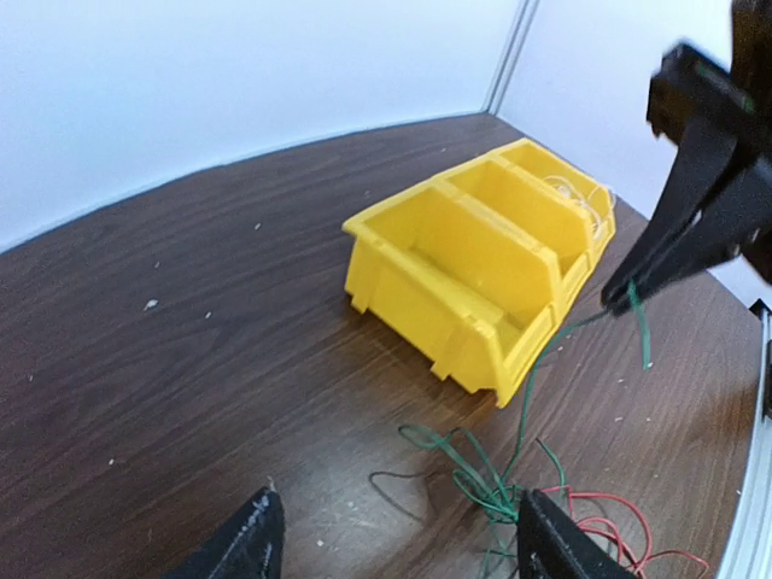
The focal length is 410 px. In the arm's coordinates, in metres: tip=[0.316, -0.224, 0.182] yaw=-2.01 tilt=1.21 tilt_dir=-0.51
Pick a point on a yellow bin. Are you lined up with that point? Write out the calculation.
Yellow bin: at (473, 262)
Going straight down, the gripper lands at: (347, 576)
Offset right in the picture ~ 0.095 m
Offset up in the picture ~ 0.271 m
Picture right, in the arm's axes = (cos(yaw), sin(yaw)) = (cos(-2.01), sin(-2.01)) = (-0.425, -0.905)
Picture up, in the arm's axes = (-sin(yaw), cos(yaw)) = (0.905, -0.425)
Move = offset right * picture right + offset up * picture up = 0.095 * (-0.425, -0.905) + 0.271 * (0.905, -0.425) = (0.205, -0.201) m
Goal = tip + move = (0.316, -0.224) + (0.205, -0.201) = (0.521, -0.425) m
Length of the move = sqrt(0.205**2 + (-0.201)**2) = 0.287 m
Lined up (within 0.02 m)? 0.287 >= 0.02, so no
